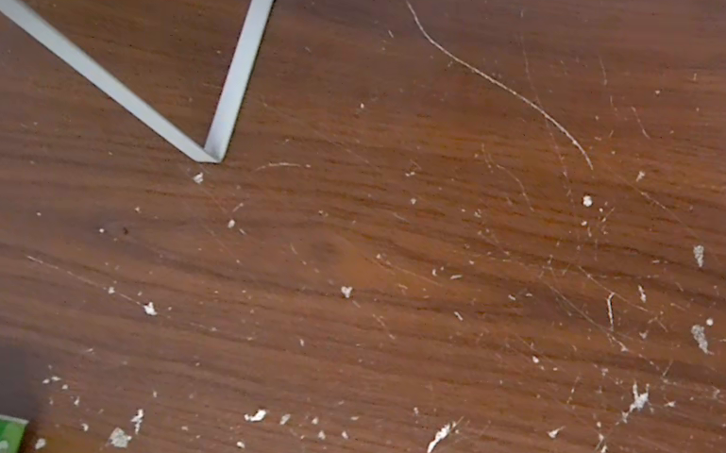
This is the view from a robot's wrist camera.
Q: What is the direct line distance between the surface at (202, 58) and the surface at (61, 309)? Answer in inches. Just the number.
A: 5.9
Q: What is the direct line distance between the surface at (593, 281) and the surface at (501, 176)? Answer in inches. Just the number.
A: 2.8
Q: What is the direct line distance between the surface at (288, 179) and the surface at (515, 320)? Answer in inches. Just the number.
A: 5.8
